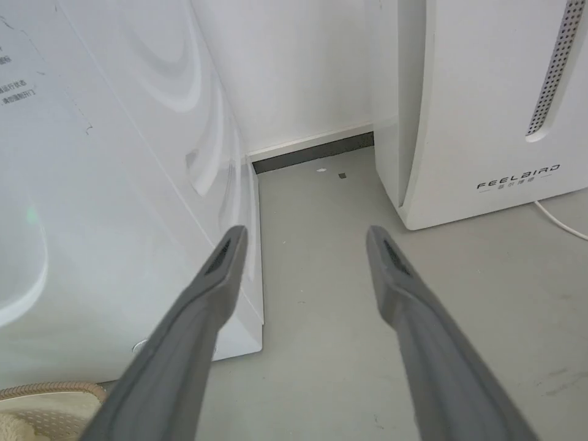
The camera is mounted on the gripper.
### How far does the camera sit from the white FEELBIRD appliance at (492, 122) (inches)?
~16.0in

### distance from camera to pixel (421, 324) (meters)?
~0.073m

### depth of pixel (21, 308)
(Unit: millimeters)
~335mm

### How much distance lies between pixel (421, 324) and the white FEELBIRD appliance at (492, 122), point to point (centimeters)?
~44.4cm

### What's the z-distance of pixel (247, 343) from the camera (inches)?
~17.7in

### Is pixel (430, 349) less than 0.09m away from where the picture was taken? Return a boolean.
true

